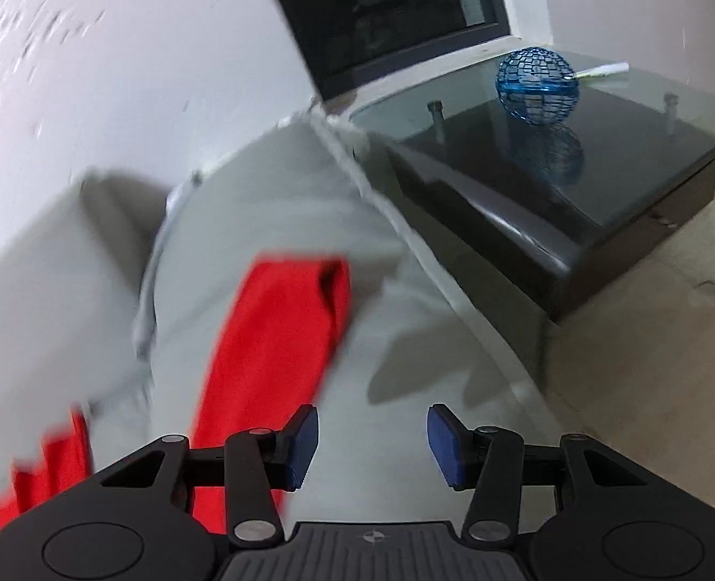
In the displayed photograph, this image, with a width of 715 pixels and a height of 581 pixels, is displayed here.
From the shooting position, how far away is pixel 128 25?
1.347 ft

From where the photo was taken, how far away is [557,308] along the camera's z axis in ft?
1.110

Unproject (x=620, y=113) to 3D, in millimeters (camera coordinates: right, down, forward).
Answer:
(312, -220, 375)

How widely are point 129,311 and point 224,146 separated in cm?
28.6

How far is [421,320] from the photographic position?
0.759ft

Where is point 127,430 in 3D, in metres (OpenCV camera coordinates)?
(-0.276, 0.162, 0.402)

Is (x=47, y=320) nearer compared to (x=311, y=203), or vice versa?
(x=311, y=203)

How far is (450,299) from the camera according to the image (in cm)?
24.0

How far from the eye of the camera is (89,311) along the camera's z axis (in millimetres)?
439

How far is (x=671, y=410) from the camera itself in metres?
0.502

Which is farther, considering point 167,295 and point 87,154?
point 87,154

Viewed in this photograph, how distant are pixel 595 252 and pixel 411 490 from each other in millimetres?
241

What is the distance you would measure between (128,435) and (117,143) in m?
0.411

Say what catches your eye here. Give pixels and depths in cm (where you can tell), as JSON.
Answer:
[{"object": "red sleeve", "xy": [273, 349], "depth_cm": 24.6}, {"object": "glass-topped bench", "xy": [612, 155]}, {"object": "blue wire ball", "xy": [538, 85]}]

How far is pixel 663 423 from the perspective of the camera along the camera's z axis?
0.496m

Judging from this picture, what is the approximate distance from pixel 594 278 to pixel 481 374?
19.8 centimetres

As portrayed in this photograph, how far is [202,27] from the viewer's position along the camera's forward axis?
0.460 m

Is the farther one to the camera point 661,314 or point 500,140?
point 661,314
